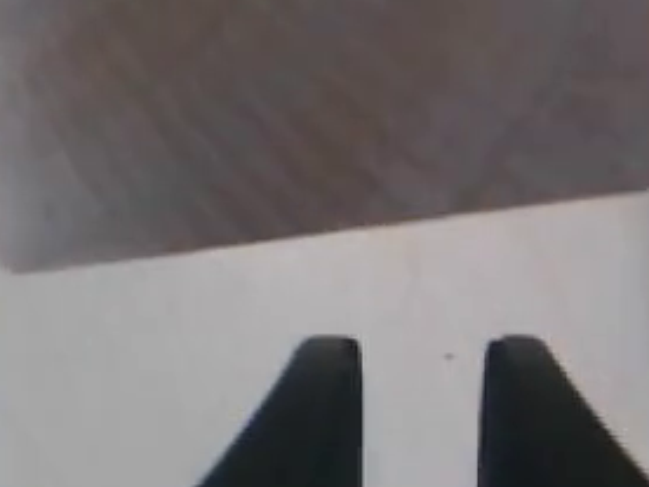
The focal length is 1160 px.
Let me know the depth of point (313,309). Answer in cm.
Estimated at 16.2cm.
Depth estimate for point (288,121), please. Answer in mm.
About 94mm from the camera.
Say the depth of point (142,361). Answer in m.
The camera is 0.168m from point (142,361).
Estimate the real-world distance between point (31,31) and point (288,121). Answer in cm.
About 2.3cm.
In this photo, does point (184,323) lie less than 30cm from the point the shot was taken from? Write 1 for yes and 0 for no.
1
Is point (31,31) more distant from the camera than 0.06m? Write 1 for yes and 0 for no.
1
